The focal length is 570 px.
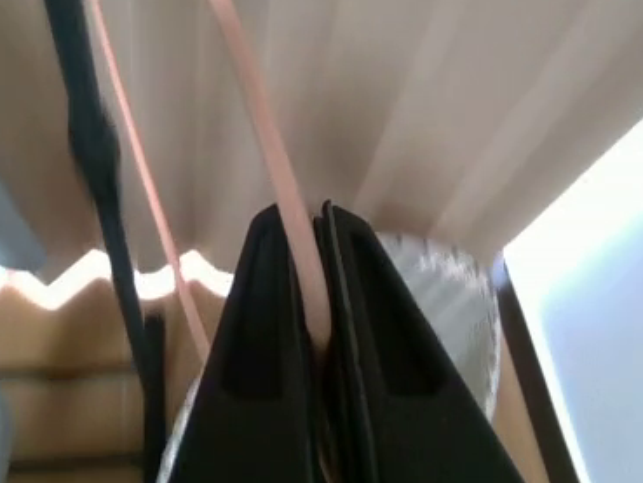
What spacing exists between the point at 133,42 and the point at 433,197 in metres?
0.583

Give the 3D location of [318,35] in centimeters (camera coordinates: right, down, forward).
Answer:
(-0.5, -26.1, 72.6)

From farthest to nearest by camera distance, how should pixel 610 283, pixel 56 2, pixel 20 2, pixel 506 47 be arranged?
pixel 610 283
pixel 506 47
pixel 20 2
pixel 56 2

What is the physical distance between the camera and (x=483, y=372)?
0.750 meters

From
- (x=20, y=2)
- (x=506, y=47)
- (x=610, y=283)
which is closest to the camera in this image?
(x=20, y=2)

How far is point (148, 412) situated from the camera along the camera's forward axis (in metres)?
0.999

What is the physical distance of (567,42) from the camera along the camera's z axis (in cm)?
75.2

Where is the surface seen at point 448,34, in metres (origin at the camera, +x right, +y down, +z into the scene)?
(0.160, -0.262, 0.738)

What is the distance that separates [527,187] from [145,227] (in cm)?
69.3

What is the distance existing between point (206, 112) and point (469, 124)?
1.312 feet

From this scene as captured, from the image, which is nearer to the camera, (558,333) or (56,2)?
(56,2)

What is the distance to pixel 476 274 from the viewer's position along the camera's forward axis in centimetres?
80.5

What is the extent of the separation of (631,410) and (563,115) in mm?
470

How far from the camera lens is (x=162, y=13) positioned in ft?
2.159

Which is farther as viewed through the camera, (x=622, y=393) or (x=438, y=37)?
(x=622, y=393)

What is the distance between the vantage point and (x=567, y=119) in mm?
893

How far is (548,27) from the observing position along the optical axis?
72.9cm

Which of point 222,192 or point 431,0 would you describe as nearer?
point 431,0

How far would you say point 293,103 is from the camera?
31.66 inches

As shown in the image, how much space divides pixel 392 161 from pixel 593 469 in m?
0.632

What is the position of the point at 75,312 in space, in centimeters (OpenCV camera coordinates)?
(-47.8, 14.0, 106.2)

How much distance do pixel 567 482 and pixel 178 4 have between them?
40.69 inches

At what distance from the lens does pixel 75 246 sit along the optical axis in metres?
1.046
